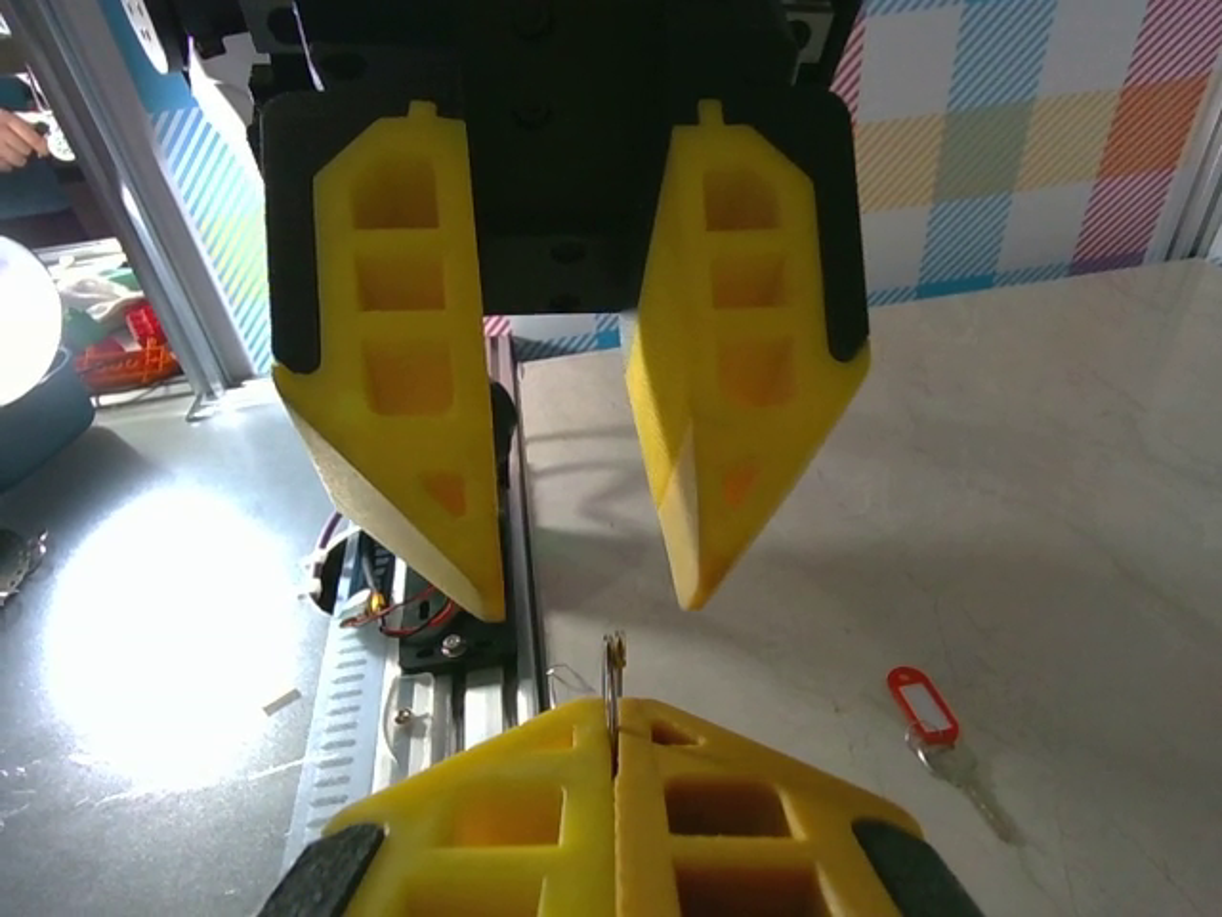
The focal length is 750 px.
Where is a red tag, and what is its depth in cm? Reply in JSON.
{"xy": [913, 692], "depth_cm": 39.8}
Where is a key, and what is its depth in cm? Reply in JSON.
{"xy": [948, 763], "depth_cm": 36.5}
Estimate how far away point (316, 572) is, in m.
0.511
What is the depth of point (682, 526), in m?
0.107
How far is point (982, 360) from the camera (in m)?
0.646
